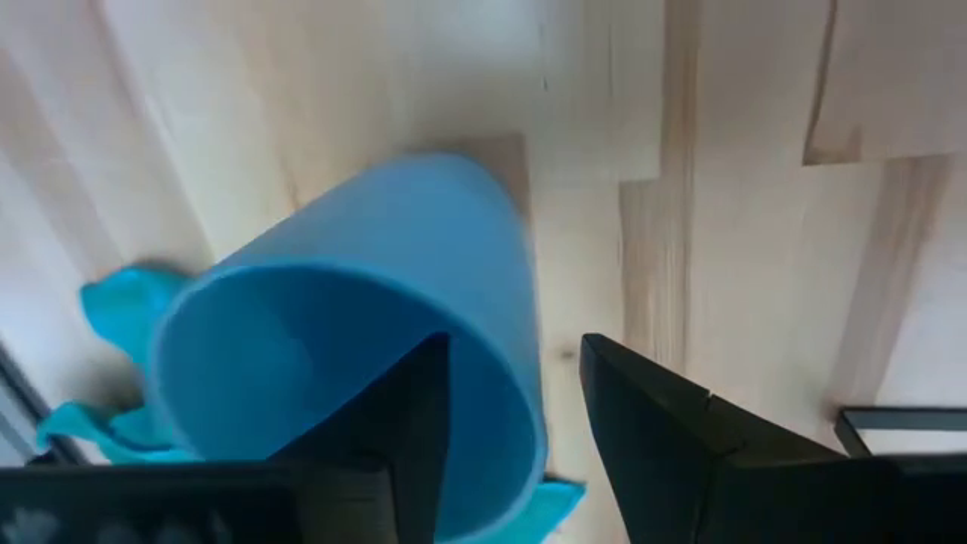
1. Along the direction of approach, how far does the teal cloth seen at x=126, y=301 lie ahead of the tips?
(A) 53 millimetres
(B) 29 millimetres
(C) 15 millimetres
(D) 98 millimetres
D
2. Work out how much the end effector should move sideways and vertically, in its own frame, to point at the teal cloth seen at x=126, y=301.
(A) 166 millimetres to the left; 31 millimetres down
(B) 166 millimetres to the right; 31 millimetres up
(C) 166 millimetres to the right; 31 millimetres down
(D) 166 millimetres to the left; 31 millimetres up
A
